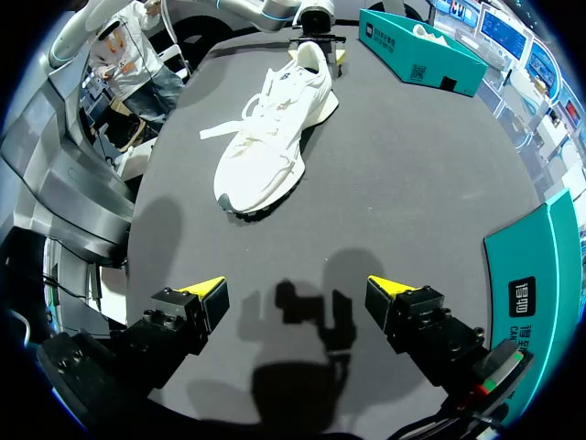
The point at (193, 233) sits 25.4 cm from the camera.
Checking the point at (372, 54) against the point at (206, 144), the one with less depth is the point at (206, 144).
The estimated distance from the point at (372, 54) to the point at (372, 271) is 61.7 cm.
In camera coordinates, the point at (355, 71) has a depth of 37.9 cm.
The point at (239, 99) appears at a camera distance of 36.6 cm.
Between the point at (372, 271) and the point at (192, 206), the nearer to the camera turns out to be the point at (372, 271).
